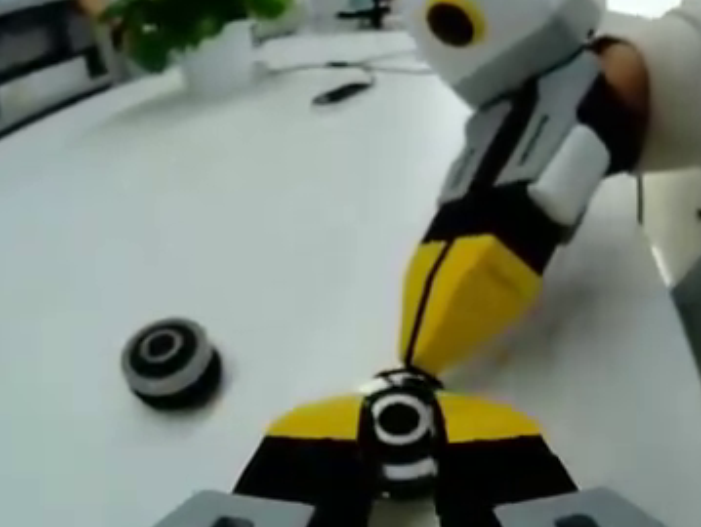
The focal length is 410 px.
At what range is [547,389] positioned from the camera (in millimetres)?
147

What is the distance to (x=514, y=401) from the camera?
14.6 centimetres

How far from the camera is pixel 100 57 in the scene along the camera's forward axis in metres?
2.190

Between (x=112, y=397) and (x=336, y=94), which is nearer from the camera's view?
(x=112, y=397)

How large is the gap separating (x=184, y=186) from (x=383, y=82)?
0.404 m

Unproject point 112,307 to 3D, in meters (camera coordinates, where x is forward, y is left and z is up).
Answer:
(0.211, 0.138, -0.029)

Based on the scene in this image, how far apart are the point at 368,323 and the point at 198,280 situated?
10.4cm

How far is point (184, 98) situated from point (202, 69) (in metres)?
0.072

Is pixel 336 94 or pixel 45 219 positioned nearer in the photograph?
pixel 45 219

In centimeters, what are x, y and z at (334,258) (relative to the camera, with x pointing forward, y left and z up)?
(23.5, 0.9, 0.3)

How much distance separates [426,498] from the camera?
120 millimetres

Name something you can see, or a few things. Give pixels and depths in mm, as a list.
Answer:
- small metal wheel (401, 428): 124 mm

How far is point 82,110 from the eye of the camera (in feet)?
2.605

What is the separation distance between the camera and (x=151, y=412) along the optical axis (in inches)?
6.06

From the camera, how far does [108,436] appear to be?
143 millimetres

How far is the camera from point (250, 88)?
0.680m

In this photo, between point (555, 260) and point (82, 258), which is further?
point (82, 258)

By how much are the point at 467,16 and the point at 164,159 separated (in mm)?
365
